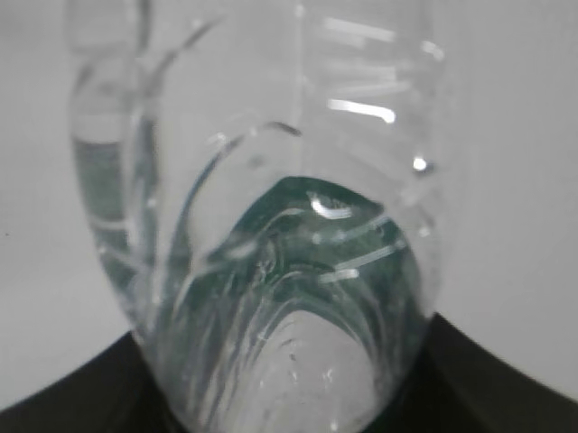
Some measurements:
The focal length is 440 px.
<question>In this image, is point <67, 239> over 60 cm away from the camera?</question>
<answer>No.</answer>
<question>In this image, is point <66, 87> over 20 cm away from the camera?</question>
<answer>Yes.</answer>
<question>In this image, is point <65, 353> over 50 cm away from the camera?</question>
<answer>No.</answer>
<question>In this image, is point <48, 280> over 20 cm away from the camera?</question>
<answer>Yes.</answer>
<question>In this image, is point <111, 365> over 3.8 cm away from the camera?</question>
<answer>Yes.</answer>
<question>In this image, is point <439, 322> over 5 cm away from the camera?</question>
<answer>Yes.</answer>
